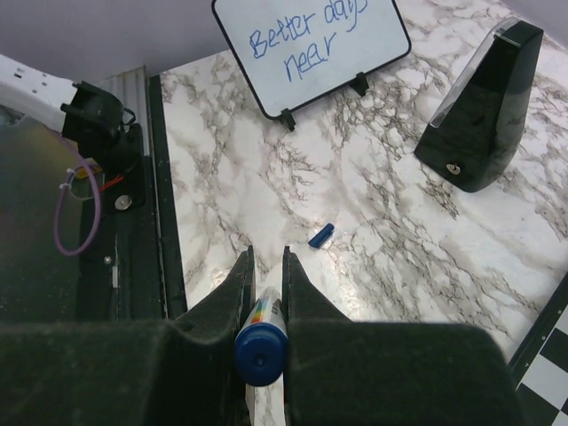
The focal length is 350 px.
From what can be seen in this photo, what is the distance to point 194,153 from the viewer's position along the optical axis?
612 mm

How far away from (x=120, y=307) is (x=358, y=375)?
1.702 ft

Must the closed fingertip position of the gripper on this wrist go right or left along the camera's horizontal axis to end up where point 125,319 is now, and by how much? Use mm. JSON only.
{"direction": "left", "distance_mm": 212}

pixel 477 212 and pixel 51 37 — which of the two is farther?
pixel 51 37

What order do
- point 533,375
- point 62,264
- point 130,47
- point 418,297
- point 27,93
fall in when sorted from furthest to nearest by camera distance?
1. point 130,47
2. point 62,264
3. point 27,93
4. point 418,297
5. point 533,375

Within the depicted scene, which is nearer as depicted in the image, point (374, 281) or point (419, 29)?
point (374, 281)

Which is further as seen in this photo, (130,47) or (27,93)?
(130,47)

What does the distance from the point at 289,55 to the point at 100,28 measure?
41.5 cm

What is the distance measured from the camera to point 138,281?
0.499 m

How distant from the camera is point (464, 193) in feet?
1.574

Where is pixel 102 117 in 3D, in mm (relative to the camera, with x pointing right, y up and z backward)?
(-262, 139, -493)

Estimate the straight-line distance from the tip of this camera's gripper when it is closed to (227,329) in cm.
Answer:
7.9

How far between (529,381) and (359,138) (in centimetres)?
38.3

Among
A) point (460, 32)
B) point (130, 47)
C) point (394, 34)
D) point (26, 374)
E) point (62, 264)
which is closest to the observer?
point (26, 374)

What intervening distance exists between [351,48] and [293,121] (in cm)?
16.5

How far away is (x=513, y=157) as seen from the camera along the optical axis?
0.462 metres

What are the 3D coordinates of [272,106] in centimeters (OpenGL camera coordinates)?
(-2.2, 17.8, -57.5)

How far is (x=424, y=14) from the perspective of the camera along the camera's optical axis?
70.5 centimetres

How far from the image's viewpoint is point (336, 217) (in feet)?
1.624

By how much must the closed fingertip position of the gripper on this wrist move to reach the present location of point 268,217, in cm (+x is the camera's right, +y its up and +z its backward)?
(-2.0, 1.5, -36.6)

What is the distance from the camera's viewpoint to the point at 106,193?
592 mm

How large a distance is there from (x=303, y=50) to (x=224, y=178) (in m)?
0.251

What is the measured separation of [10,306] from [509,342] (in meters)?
0.665

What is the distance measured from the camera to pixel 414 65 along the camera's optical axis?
63.1 cm

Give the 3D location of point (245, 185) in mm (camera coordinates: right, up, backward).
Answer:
(-65, 47, -555)

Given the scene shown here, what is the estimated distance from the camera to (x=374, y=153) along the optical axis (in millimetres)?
543

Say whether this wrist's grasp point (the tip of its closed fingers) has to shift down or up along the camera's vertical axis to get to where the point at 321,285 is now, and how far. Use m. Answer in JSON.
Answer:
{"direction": "down", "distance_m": 0.071}
